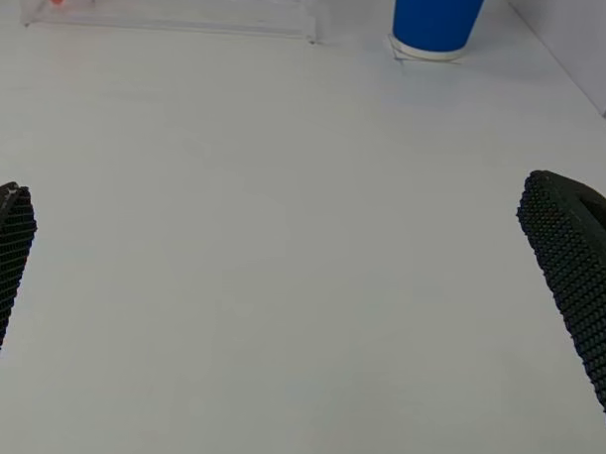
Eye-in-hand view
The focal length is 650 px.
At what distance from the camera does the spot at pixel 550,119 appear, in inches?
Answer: 18.2in
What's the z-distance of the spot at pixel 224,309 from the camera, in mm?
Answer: 288mm
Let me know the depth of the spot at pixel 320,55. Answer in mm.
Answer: 503mm
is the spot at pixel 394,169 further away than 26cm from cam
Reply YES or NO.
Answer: YES
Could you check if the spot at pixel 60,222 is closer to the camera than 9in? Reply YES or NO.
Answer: NO
